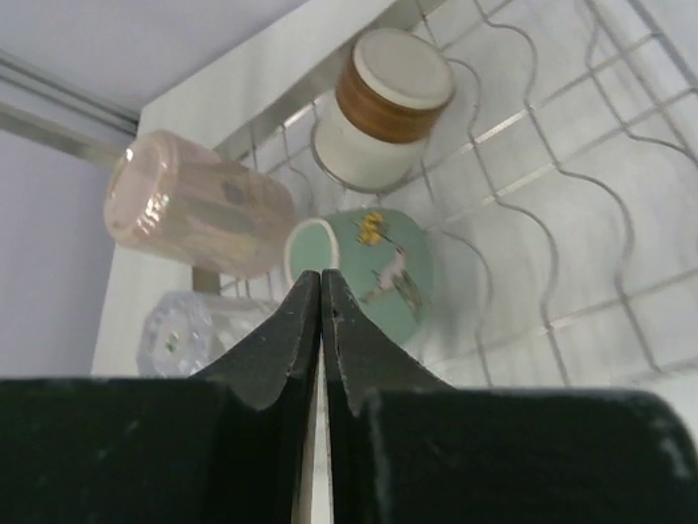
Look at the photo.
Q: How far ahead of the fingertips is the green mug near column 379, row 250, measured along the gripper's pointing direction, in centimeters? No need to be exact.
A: Roughly 10 cm
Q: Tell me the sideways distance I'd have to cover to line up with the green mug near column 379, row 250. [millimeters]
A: 31 mm right
